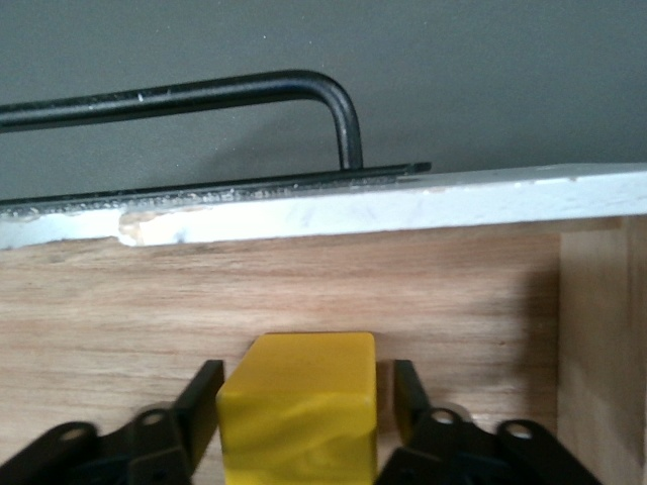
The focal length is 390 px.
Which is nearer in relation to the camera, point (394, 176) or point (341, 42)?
point (394, 176)

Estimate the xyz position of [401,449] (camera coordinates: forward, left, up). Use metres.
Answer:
(0.091, -0.018, -0.048)

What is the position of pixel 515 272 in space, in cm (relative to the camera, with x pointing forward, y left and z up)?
(14.9, -7.2, -1.1)

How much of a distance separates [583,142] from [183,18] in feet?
0.87

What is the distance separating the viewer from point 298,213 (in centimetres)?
8.8

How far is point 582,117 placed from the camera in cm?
24.2

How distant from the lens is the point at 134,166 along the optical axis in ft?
0.89

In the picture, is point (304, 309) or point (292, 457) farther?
point (304, 309)

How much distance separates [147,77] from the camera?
10.09 inches

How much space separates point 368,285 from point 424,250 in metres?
0.03

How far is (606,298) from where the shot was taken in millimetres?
124

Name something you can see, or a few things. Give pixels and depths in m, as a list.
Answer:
- yellow block (298, 404): 0.119 m

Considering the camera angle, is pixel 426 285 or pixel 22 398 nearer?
pixel 426 285

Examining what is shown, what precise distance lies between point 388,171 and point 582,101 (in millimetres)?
201

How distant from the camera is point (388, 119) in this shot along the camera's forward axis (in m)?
0.25

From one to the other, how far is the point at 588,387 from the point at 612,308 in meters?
0.03

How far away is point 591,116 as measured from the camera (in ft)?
0.79

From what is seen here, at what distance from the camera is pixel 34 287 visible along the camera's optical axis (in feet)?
0.54
